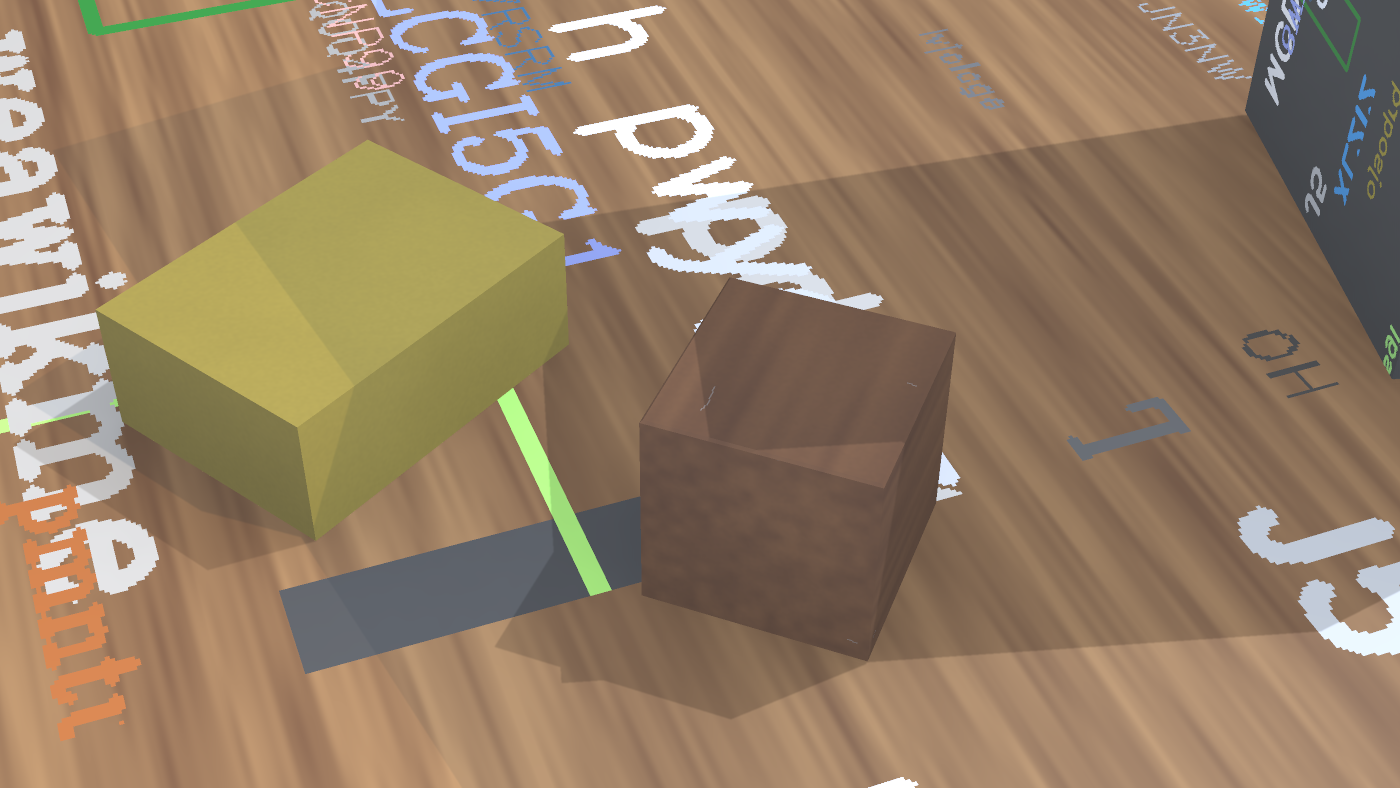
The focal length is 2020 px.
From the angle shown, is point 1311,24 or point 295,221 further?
point 1311,24

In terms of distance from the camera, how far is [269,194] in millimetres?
328

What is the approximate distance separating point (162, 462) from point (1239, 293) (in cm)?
16.2

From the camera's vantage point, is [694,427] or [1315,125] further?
[1315,125]

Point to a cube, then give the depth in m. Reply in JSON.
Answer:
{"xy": [793, 465], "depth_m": 0.236}

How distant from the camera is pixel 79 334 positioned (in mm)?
300

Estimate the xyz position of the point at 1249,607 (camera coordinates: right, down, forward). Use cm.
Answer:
(7.1, 2.8, 26.0)

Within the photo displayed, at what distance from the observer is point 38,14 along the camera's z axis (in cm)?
37.0

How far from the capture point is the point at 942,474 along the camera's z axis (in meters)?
0.28

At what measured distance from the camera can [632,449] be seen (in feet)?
0.93

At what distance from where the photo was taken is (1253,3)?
376 mm

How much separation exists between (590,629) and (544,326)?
0.05 meters

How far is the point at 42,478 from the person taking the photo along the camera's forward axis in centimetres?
27.7

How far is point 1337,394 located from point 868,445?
0.09m

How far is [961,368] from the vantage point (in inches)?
11.65

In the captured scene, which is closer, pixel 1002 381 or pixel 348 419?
pixel 348 419

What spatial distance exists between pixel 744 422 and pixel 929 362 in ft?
0.08

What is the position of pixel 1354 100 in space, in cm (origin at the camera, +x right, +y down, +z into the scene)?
(9.8, -4.4, 30.1)
